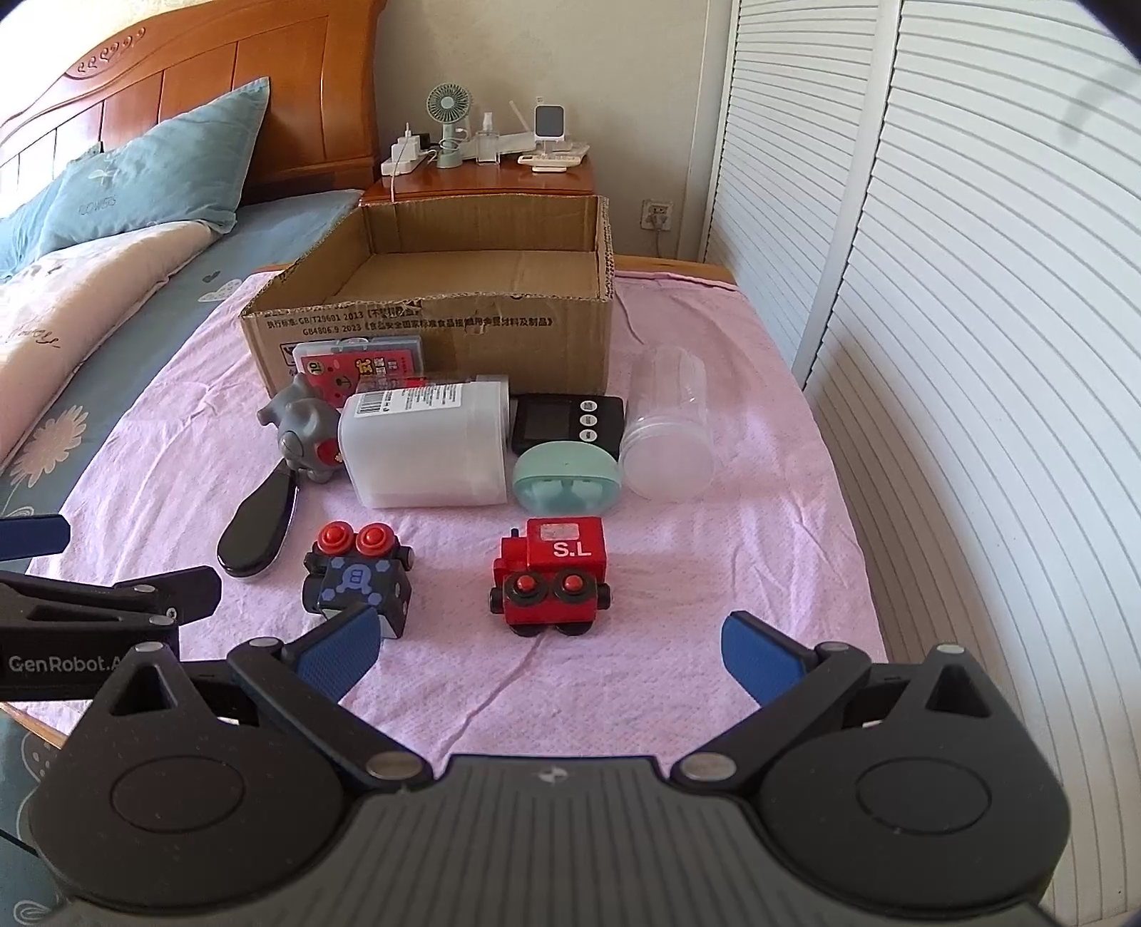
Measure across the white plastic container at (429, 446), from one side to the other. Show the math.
Actual size ≈ 6.4 cm
Edges: (422, 387), (425, 506)
Apparent size = √((425 − 422)² + (506 − 387)²) = 119 px
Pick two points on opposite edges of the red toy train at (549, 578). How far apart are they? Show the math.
Actual size ≈ 5.0 cm
Edges: (548, 518), (550, 625)
Apparent size = √((550 − 548)² + (625 − 518)²) = 107 px
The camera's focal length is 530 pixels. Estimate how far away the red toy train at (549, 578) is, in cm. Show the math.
Distance = focal length × actual size / apparent size = 530 × 5.0 / 107 = 24.8 cm
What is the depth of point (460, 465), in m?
0.262
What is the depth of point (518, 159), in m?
1.001
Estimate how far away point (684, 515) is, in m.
0.289
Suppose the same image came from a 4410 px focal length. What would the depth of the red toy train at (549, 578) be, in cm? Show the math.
Distance = focal length × actual size / apparent size = 4410 × 5.0 / 107 = 206.1 cm
